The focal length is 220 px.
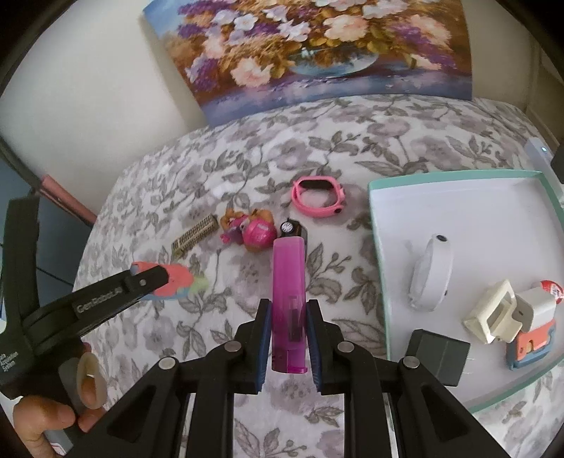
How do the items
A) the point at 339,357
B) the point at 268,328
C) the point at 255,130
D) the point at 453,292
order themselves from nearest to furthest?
the point at 339,357, the point at 268,328, the point at 453,292, the point at 255,130

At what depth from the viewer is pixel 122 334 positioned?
27.5 centimetres

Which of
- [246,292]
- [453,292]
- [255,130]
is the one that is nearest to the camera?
[453,292]

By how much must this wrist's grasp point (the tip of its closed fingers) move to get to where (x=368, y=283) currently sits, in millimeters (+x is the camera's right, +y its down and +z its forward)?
(76, -4, 63)

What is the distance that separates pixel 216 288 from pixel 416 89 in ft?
1.568

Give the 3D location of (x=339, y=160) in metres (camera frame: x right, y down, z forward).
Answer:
(0.071, -0.115, 0.263)

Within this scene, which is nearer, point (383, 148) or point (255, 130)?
point (383, 148)

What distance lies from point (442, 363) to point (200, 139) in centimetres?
57.8

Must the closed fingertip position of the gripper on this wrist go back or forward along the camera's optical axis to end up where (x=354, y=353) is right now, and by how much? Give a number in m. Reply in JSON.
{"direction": "back", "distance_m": 0.055}

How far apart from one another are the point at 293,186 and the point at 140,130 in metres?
0.630

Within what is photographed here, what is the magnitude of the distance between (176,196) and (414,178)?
387 mm

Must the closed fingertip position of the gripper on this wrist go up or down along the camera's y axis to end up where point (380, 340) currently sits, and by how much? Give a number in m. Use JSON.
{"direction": "down", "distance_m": 0.046}

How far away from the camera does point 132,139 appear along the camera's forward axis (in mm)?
540

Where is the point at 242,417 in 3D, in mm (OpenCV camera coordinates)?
(-45, 176, 171)

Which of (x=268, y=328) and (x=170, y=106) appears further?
(x=170, y=106)

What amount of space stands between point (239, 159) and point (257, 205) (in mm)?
118

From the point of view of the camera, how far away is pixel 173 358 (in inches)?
2.64

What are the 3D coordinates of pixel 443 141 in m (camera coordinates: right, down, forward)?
(0.225, -0.154, 0.221)

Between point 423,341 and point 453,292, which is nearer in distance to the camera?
point 423,341

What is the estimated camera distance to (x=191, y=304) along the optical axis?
0.251 m

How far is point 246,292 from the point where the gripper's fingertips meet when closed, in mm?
112

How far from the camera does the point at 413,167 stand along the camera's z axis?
222 mm

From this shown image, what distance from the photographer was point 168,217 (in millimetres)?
346

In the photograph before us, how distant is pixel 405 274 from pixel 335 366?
5.63 inches

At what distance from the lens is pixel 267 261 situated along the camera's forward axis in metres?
0.239

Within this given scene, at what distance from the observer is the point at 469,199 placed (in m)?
0.177

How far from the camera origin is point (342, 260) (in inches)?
8.28
